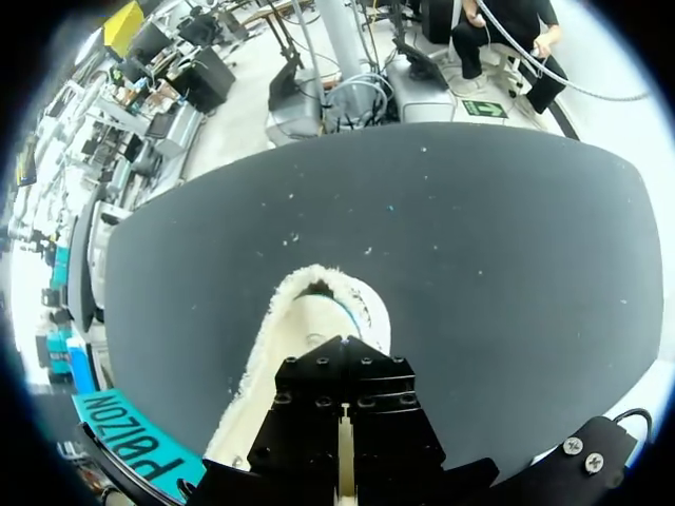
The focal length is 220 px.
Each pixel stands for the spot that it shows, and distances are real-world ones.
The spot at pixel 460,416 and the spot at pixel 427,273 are 4.8 inches apart.
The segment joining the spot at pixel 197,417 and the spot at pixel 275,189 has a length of 11.3 inches.
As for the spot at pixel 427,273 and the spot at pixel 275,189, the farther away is the spot at pixel 275,189.
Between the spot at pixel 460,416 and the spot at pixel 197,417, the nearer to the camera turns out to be the spot at pixel 460,416.
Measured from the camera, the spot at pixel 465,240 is 5.9 inches away.
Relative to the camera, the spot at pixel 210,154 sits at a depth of 49.9 inches.
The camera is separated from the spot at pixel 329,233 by 6.8 inches.
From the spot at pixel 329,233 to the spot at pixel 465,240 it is 4.2 inches.
